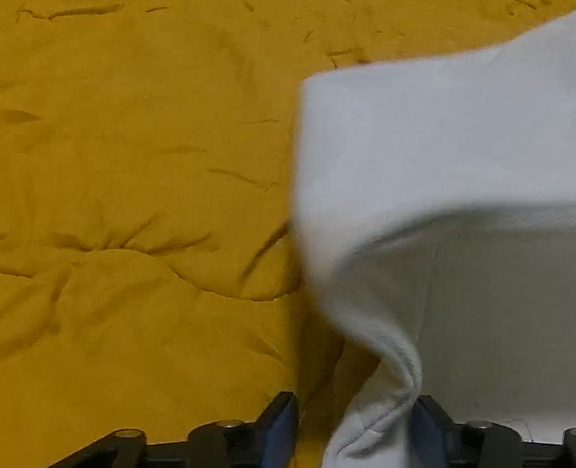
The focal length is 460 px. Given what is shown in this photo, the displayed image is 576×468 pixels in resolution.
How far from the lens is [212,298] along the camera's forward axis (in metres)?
0.186

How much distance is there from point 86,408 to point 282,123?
198 millimetres

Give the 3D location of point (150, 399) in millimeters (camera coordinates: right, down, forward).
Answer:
(-49, 55, 147)

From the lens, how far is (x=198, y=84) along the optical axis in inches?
12.15

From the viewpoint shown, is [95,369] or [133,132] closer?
[95,369]

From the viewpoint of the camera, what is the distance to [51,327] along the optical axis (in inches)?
6.56

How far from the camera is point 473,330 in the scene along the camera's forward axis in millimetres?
172

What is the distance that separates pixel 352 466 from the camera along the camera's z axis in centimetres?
13.4

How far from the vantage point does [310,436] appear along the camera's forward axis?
5.70 inches

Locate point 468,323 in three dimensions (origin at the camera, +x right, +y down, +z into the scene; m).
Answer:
(0.072, 0.035, 0.174)

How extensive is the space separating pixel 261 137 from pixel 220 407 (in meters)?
0.165

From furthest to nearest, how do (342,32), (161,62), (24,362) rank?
(342,32) > (161,62) > (24,362)

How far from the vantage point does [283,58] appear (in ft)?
1.148

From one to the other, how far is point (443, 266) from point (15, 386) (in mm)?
182

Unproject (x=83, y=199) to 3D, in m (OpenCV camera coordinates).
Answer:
(-0.105, -0.020, 0.221)

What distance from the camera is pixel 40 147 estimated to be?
0.254 meters

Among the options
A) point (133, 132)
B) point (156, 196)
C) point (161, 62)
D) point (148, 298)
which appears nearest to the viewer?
point (148, 298)

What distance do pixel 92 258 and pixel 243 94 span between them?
0.159 m

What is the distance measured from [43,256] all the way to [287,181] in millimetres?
128

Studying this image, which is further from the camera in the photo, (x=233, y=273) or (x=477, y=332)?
(x=233, y=273)

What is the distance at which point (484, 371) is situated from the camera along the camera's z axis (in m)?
0.159

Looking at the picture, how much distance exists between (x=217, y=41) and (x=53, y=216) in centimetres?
22.3

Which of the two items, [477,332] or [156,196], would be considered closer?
[477,332]
